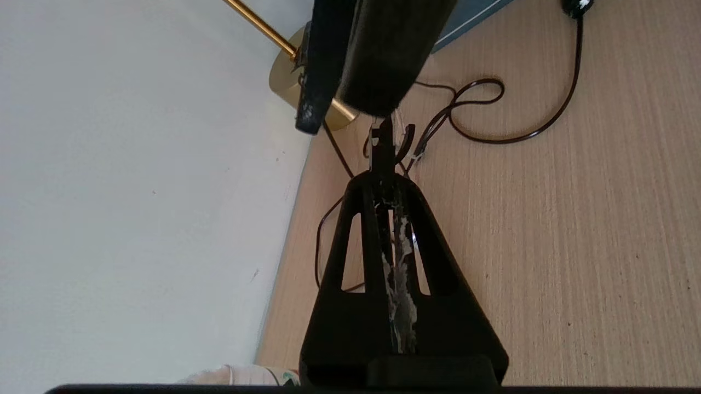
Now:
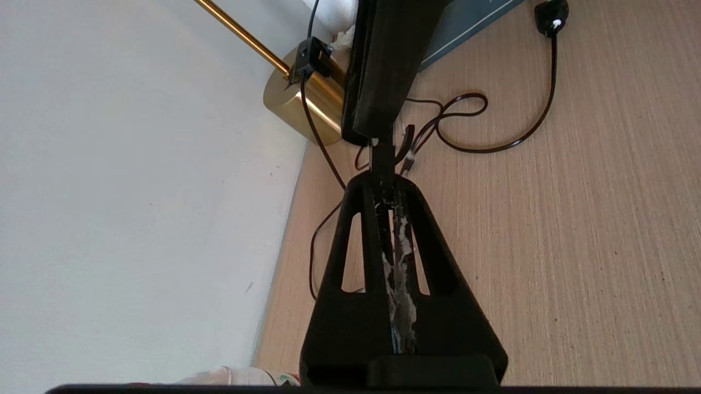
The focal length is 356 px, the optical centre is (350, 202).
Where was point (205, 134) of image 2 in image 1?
[209, 120]
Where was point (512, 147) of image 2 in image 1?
[529, 138]
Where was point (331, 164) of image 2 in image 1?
[338, 152]
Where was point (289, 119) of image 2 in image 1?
[296, 103]
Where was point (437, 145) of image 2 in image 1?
[449, 134]
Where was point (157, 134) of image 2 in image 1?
[159, 121]
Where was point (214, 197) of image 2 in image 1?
[219, 185]
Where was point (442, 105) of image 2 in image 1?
[456, 91]
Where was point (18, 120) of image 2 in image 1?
[15, 107]
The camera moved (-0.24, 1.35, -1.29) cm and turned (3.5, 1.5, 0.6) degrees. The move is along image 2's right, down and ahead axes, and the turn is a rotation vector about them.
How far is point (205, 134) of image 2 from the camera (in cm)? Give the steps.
Match in image 1: (209, 120)
Lens distortion: small
Without the rotation = (209, 120) rotated by (-3.5, -1.5, -0.6) degrees = (199, 143)
Parallax in y = 143 - 134 = 9 px, too small to triangulate
Depth ≈ 46.2 cm
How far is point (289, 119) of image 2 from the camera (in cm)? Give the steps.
Match in image 1: (296, 103)
Lens distortion: small
Without the rotation = (296, 103) rotated by (-3.5, -1.5, -0.6) degrees = (286, 126)
Parallax in y = 126 - 119 = 7 px, too small to triangulate
Depth ≈ 50.2 cm
